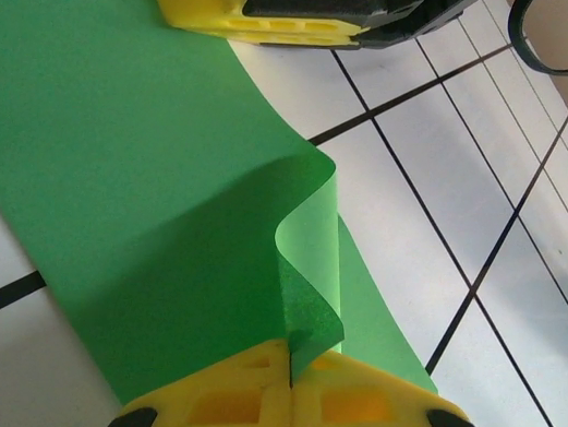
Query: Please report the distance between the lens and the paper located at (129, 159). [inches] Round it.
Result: About 5 inches from the camera.
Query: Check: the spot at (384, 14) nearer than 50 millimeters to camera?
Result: No.
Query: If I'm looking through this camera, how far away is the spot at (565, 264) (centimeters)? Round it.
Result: It's roughly 31 centimeters from the lens.
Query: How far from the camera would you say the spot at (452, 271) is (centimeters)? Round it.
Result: The camera is 21 centimeters from the spot at (452, 271).
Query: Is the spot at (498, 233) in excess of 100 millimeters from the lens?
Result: Yes.
